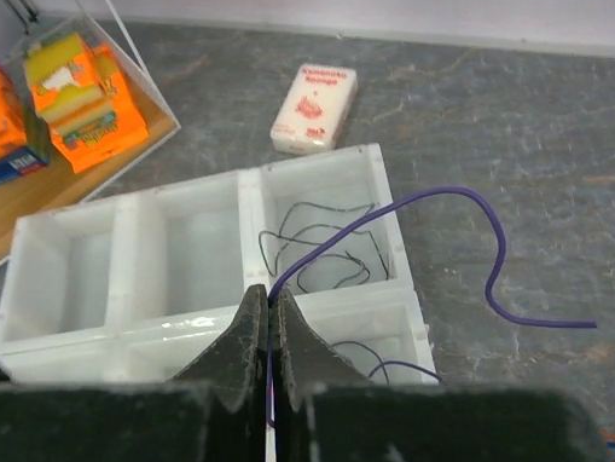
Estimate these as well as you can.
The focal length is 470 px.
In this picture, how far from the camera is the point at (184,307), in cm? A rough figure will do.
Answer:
46
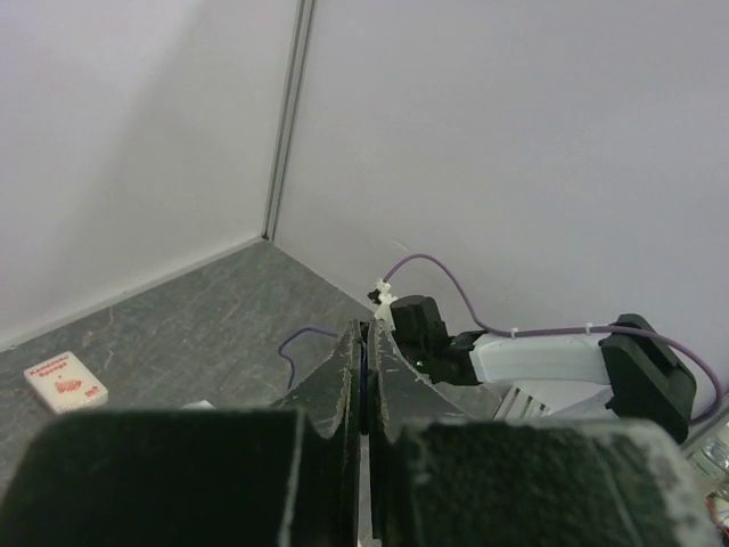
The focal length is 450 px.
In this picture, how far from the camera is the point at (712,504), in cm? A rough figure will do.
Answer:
83
